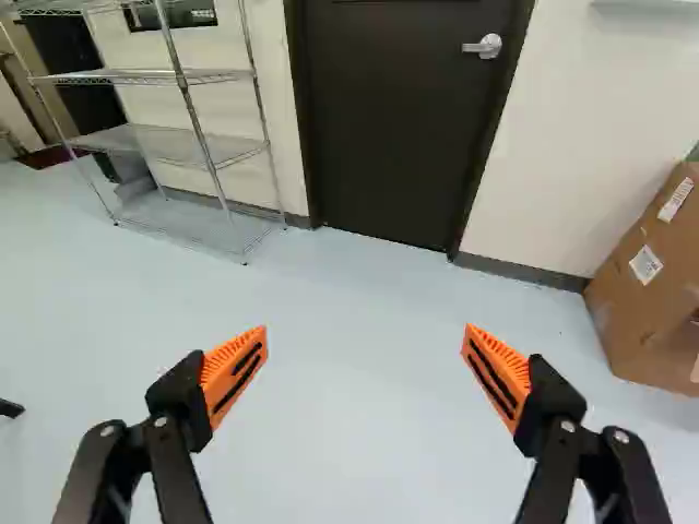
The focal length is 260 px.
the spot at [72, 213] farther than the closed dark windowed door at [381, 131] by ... 58.1 cm.
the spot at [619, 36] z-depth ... 79.0 cm.
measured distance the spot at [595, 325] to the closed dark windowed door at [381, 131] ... 137.0 cm.
